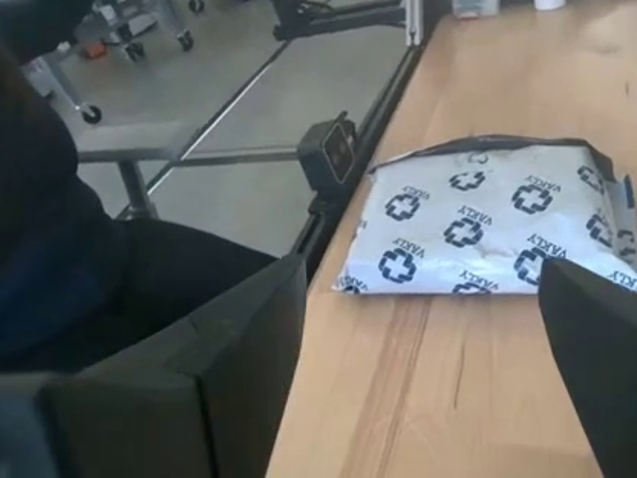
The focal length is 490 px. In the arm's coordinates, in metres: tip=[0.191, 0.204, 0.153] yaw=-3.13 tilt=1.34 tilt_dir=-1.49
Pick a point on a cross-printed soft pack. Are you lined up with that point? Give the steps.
Cross-printed soft pack: pixel (495, 235)
Going straight down, the gripper lands: below the picture
Offset right in the picture ≈ 0.028 m
Offset up in the picture ≈ 0.156 m
Picture right, in the arm's axes = (cos(yaw), sin(yaw)) = (cos(-3.13), sin(-3.13)) = (-1.000, -0.012)
Picture up, in the arm's axes = (-sin(yaw), cos(yaw)) = (0.012, -1.000)
Move = offset right * picture right + offset up * picture up = 0.028 * (-1.000, -0.012) + 0.156 * (0.012, -1.000) = (-0.026, -0.156) m
Target = tip + move = (0.191, 0.204) + (-0.026, -0.156) = (0.165, 0.048) m
Distance to move = sqrt((-0.026)^2 + (-0.156)^2) = 0.158 m
Lined up (within 0.02 m)? 0.158 >= 0.02, so no
